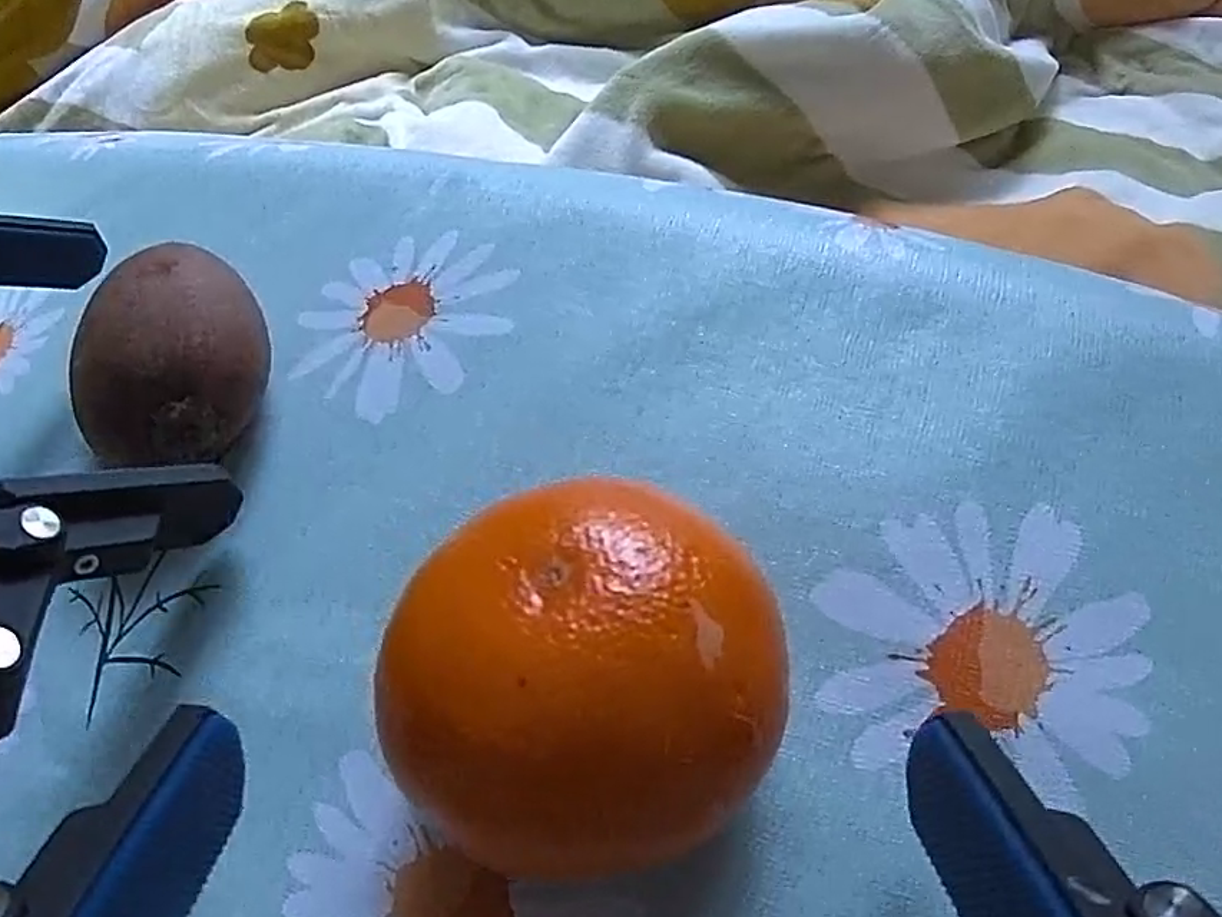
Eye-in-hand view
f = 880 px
Prompt: Looking through the camera, which side of the orange at (582, 674) does the kiwi not sit on, right or left? Format: JSON
Response: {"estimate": "right"}

Prompt: To wedge a folded napkin into the gap between the kiwi and the orange at (582, 674), which side of the orange at (582, 674) should it go against, from the camera's view: left or right? Format: JSON
Response: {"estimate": "left"}

Prompt: Suppose you list the objects from nearest to farthest relative to the camera. Is the orange at (582, 674) listed later than the kiwi? Format: JSON
Response: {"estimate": "no"}

